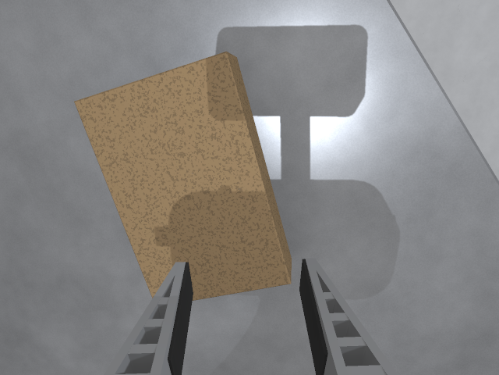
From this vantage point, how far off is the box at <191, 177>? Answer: Estimated at 7.6in.
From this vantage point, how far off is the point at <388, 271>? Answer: Estimated at 9.1in.
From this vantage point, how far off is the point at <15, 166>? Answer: Estimated at 9.7in.
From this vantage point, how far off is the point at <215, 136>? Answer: Estimated at 7.3in.
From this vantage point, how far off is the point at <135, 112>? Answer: Estimated at 7.4in.
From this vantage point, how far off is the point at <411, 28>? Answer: Estimated at 32.4in.
